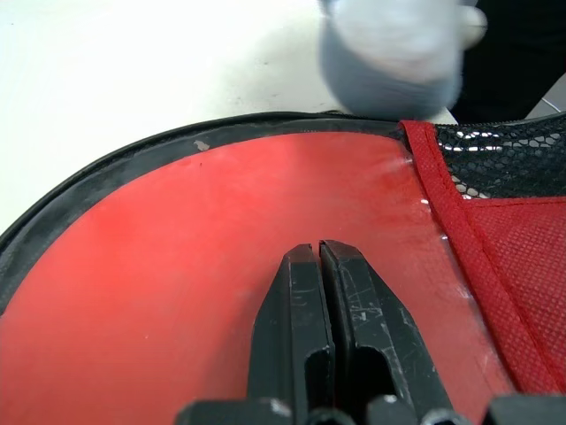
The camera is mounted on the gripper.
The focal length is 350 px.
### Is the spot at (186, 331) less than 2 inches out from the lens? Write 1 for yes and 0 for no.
0

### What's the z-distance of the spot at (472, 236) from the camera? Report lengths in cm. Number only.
11.3

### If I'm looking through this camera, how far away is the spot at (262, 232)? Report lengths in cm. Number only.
11.8

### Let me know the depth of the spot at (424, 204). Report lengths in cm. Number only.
12.3

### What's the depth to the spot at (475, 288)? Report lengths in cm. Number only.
10.2

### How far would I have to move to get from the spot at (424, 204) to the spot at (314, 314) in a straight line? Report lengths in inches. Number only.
2.9

